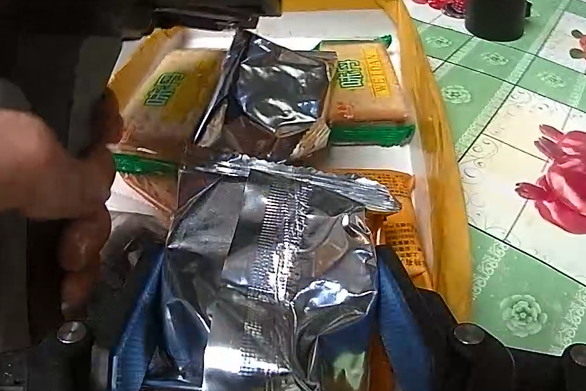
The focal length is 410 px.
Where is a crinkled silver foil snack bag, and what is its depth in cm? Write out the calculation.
Pixel: (270, 105)
Opposite edges: (214, 93), (327, 122)
Apparent span = sqrt((327 - 214)^2 + (122 - 93)^2) = 117 px
Actual span ≈ 5.8 cm
Distance from the camera = focal length * actual span / apparent span = 410 * 5.8 / 117 = 20.3 cm
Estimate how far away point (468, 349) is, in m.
0.07
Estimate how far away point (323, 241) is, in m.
0.10
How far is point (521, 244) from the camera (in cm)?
16.2
